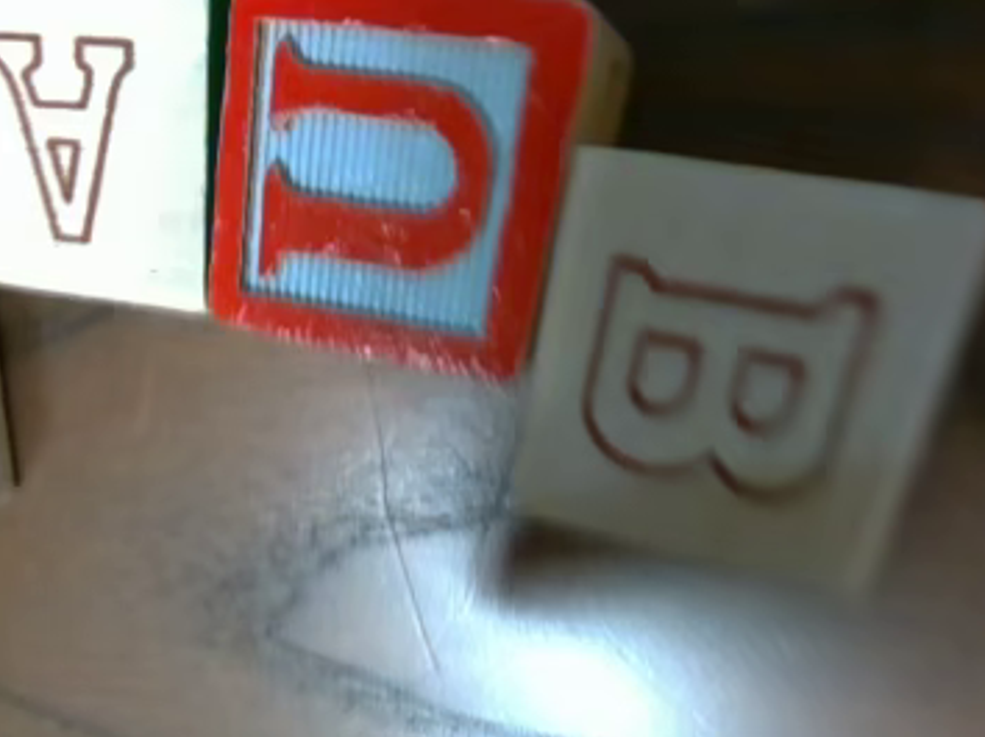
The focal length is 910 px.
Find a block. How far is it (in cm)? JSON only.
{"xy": [766, 293], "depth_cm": 6.6}
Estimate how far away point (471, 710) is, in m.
0.12
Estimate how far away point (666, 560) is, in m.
0.11
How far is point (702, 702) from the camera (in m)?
0.11
